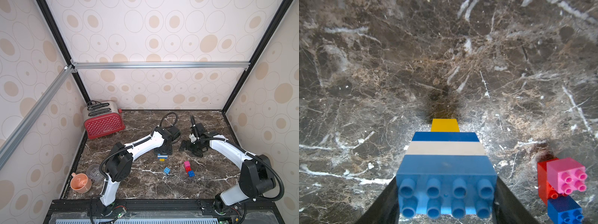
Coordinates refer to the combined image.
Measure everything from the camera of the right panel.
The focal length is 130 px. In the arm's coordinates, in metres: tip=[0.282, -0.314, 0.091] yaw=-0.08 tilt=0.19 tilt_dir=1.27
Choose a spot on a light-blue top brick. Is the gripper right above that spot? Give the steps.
Light-blue top brick: at (445, 174)
Spot straight below the gripper: (445, 183)
Offset right in the picture ≈ -0.001 m
Offset up in the picture ≈ 0.019 m
Picture right, in the arm's axes = (cos(yaw), sin(yaw)) = (cos(-0.08), sin(-0.08)) = (0.997, -0.080)
Picture up, in the arm's axes = (-sin(yaw), cos(yaw)) = (0.080, 0.997)
Move = offset right × picture right + offset up × picture up = -0.001 × (0.997, -0.080) + 0.019 × (0.080, 0.997) = (0.001, 0.019) m
Target = tip + move = (0.282, -0.314) + (0.001, 0.019) = (0.283, -0.295) m
Distance to move = √(0.001² + 0.019²) = 0.019 m
Lined up (within 0.02 m)? 0.019 < 0.02, so yes
